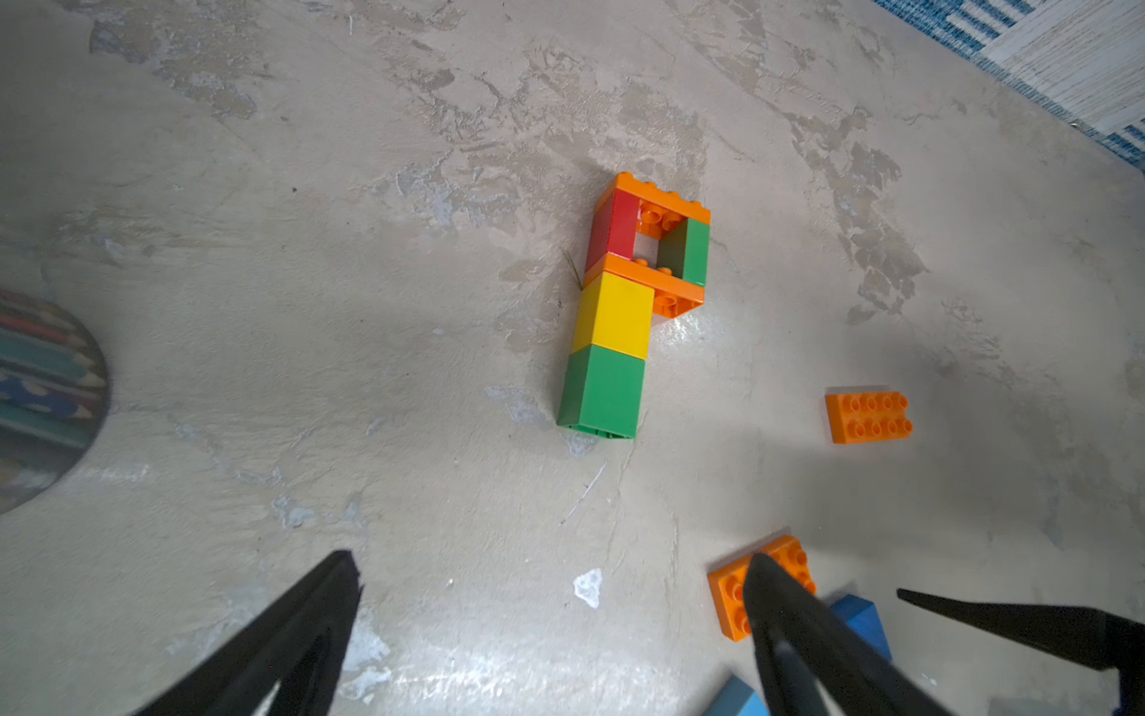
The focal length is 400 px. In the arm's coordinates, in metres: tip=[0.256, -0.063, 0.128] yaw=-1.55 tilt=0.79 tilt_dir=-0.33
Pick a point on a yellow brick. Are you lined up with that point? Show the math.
Yellow brick: at (614, 314)
Going straight down, the gripper lands at: (481, 515)
Offset right in the picture ≈ 0.060 m
Offset up in the picture ≈ 0.094 m
Picture right, in the arm's axes = (cos(yaw), sin(yaw)) = (cos(-1.55), sin(-1.55)) = (0.021, -1.000)
Picture up, in the arm's axes = (-sin(yaw), cos(yaw)) = (1.000, 0.021)
Move = offset right × picture right + offset up × picture up = 0.060 × (0.021, -1.000) + 0.094 × (1.000, 0.021) = (0.095, -0.058) m
New position = tip + move = (0.256, -0.063) + (0.095, -0.058) = (0.351, -0.121) m
Length of the move = √(0.095² + (-0.058)²) = 0.111 m
Lined up (within 0.02 m)? 0.111 ≥ 0.02, so no
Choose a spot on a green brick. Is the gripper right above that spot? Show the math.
Green brick: at (606, 374)
Going straight down, the gripper lands at: (481, 515)
Offset right in the picture ≈ 0.054 m
Offset up in the picture ≈ 0.064 m
Picture right, in the arm's axes = (cos(yaw), sin(yaw)) = (cos(-1.55), sin(-1.55)) = (0.021, -1.000)
Picture up, in the arm's axes = (-sin(yaw), cos(yaw)) = (1.000, 0.021)
Move = offset right × picture right + offset up × picture up = 0.054 × (0.021, -1.000) + 0.064 × (1.000, 0.021) = (0.065, -0.053) m
New position = tip + move = (0.256, -0.063) + (0.065, -0.053) = (0.321, -0.116) m
Length of the move = √(0.065² + (-0.053)²) = 0.084 m
Lined up (within 0.02 m)? 0.084 ≥ 0.02, so no
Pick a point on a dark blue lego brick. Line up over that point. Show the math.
Dark blue lego brick: at (853, 607)
Going straight down, the gripper lands at: (481, 515)
Offset right in the picture ≈ 0.228 m
Offset up in the picture ≈ -0.059 m
Picture right, in the arm's axes = (cos(yaw), sin(yaw)) = (cos(-1.55), sin(-1.55)) = (0.021, -1.000)
Picture up, in the arm's axes = (-sin(yaw), cos(yaw)) = (1.000, 0.021)
Move = offset right × picture right + offset up × picture up = 0.228 × (0.021, -1.000) + (-0.059) × (1.000, 0.021) = (-0.054, -0.229) m
New position = tip + move = (0.256, -0.063) + (-0.054, -0.229) = (0.202, -0.292) m
Length of the move = √((-0.054)² + (-0.229)²) = 0.235 m
Lined up already (within 0.02 m)? 0.235 ≥ 0.02, so no
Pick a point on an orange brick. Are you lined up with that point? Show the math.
Orange brick: at (868, 416)
Going straight down, the gripper lands at: (481, 515)
Offset right in the picture ≈ 0.264 m
Offset up in the picture ≈ 0.052 m
Picture right, in the arm's axes = (cos(yaw), sin(yaw)) = (cos(-1.55), sin(-1.55)) = (0.021, -1.000)
Picture up, in the arm's axes = (-sin(yaw), cos(yaw)) = (1.000, 0.021)
Move = offset right × picture right + offset up × picture up = 0.264 × (0.021, -1.000) + 0.052 × (1.000, 0.021) = (0.058, -0.263) m
New position = tip + move = (0.256, -0.063) + (0.058, -0.263) = (0.314, -0.326) m
Length of the move = √(0.058² + (-0.263)²) = 0.269 m
Lined up (within 0.02 m)? 0.269 ≥ 0.02, so no
